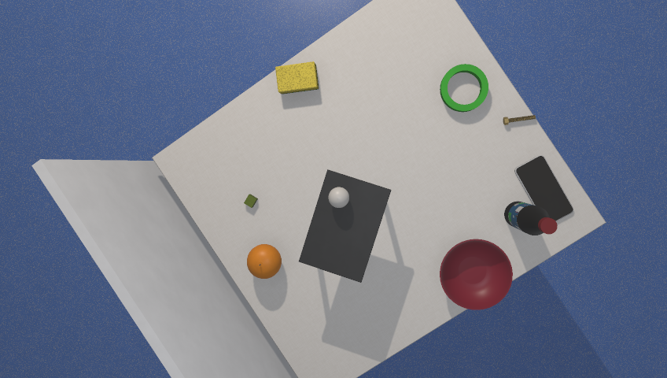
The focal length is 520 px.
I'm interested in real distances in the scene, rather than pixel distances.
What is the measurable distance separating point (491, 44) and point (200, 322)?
1.361 meters

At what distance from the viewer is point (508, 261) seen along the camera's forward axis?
1157mm

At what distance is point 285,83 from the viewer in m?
1.204

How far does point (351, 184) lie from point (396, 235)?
210 mm

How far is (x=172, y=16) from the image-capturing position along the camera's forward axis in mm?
1932

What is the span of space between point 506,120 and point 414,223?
1.017 feet

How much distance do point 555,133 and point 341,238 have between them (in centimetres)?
108.3

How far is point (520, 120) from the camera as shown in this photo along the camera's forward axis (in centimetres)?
118.0

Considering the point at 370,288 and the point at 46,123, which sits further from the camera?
the point at 46,123

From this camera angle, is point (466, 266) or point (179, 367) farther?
point (466, 266)

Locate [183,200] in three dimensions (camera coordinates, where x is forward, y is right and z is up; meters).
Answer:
(1.275, -0.365, -0.028)

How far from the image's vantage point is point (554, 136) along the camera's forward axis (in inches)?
71.65

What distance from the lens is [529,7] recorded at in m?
1.808

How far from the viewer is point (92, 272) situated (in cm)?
201.0

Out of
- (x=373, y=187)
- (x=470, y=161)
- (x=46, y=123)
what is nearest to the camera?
(x=373, y=187)

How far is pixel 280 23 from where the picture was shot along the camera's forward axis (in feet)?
6.215

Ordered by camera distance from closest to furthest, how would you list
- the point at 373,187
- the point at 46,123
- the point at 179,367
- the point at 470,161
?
the point at 179,367 < the point at 373,187 < the point at 470,161 < the point at 46,123

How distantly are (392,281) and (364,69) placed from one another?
1.638ft

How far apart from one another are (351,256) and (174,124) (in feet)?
3.695

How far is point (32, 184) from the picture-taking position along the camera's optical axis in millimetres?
2017

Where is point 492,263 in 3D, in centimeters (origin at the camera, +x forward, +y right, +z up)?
(120.2, 36.5, -17.0)

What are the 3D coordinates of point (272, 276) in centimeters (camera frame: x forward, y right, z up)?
(121.2, -14.1, -20.1)
